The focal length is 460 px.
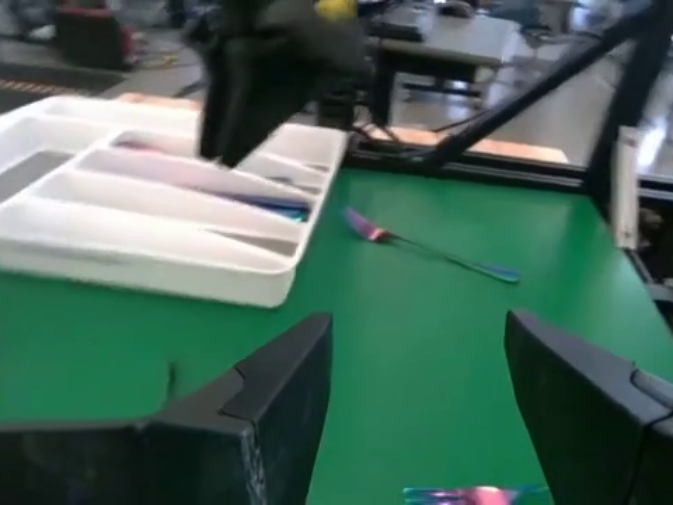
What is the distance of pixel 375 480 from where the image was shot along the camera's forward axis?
26.5 cm

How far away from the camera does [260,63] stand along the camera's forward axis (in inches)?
10.67

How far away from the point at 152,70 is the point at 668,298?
3.942 m

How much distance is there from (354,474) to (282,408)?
227 millimetres

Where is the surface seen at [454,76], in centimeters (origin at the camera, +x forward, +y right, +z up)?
(101.0, 27.0, 39.9)

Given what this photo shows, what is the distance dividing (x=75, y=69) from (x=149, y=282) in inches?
153.13

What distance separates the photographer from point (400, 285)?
41.2cm

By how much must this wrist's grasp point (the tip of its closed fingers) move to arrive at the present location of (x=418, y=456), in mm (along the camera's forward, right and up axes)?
(170, 30, -107)

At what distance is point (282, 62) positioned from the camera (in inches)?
10.82

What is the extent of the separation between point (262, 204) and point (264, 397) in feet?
1.448

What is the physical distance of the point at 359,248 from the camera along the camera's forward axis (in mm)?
456

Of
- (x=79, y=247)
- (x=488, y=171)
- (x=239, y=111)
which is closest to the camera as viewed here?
(x=239, y=111)

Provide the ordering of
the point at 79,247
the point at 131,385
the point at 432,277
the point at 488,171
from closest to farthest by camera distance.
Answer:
the point at 131,385 < the point at 79,247 < the point at 432,277 < the point at 488,171

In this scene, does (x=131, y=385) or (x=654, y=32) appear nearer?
(x=131, y=385)

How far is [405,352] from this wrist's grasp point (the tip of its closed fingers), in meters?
0.248

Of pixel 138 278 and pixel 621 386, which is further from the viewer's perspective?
pixel 138 278

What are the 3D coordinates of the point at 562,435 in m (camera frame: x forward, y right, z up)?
(0.077, 0.041, -0.033)

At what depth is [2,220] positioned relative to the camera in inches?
15.66

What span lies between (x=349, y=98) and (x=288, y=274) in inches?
12.48

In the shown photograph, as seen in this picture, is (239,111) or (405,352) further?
(405,352)

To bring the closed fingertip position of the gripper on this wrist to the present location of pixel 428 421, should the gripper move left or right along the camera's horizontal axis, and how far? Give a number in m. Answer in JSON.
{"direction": "right", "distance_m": 0.040}

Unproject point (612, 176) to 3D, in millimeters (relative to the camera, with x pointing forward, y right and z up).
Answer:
(525, 338, 94)

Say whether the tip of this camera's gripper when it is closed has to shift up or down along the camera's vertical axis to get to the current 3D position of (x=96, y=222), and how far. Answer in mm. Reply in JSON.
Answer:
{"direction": "up", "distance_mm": 46}

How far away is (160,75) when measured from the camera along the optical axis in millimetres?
3581

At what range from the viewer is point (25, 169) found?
21.54 inches

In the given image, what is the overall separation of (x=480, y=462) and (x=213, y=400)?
25.9cm

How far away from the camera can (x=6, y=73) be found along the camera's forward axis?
11.060 ft
